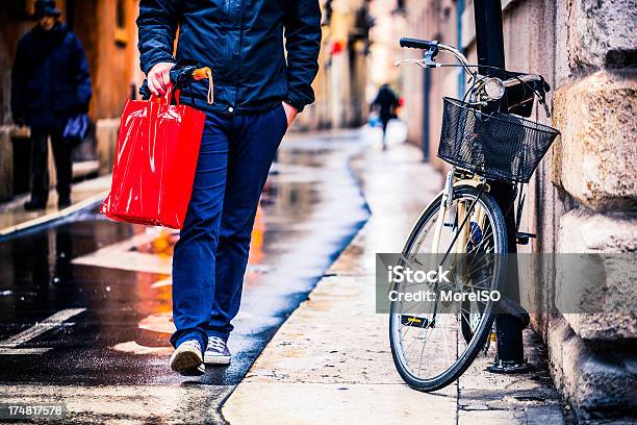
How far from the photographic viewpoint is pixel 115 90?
66.6 ft

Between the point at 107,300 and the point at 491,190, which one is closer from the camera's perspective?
the point at 491,190

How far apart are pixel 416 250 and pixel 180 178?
97 cm

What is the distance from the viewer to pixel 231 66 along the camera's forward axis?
5281mm

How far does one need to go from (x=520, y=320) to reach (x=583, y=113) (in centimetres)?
113

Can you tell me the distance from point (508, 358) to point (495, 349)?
0.67ft

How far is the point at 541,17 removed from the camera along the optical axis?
5.70 metres

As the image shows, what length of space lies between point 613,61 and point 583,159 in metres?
0.33

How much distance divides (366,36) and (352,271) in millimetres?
59656

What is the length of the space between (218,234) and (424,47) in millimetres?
1154

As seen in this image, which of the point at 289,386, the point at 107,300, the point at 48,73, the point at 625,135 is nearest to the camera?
the point at 625,135

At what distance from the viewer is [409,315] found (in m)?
5.06

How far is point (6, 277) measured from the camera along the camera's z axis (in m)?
8.52

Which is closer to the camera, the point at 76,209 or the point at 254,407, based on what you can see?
the point at 254,407

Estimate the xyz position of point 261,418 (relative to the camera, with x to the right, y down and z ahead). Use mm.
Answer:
(-197, 714, 4543)

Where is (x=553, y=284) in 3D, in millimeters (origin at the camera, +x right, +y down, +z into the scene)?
(930, 287, 5184)

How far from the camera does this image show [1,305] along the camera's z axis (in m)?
7.37

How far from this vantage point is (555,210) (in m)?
5.20

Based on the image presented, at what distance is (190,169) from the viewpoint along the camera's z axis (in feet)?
16.9

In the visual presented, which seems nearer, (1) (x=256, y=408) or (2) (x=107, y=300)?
(1) (x=256, y=408)

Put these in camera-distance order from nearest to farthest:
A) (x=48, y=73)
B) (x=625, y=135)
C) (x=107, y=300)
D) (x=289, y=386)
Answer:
(x=625, y=135), (x=289, y=386), (x=107, y=300), (x=48, y=73)

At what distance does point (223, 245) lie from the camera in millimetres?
5535

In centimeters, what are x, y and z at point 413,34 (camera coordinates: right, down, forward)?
(239, -445, 3281)
